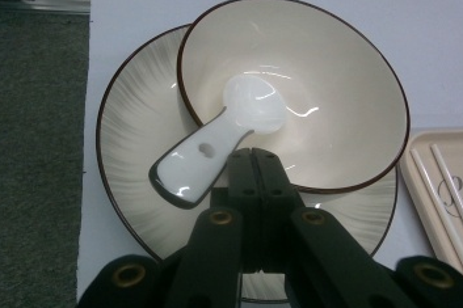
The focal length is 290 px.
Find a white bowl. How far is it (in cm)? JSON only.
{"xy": [276, 39], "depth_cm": 18.2}
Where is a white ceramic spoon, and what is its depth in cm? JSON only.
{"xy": [247, 117], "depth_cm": 19.3}
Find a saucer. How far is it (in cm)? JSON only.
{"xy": [144, 118], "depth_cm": 17.6}
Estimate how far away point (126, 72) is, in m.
0.166
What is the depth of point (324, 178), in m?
0.181
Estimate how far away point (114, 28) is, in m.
0.223
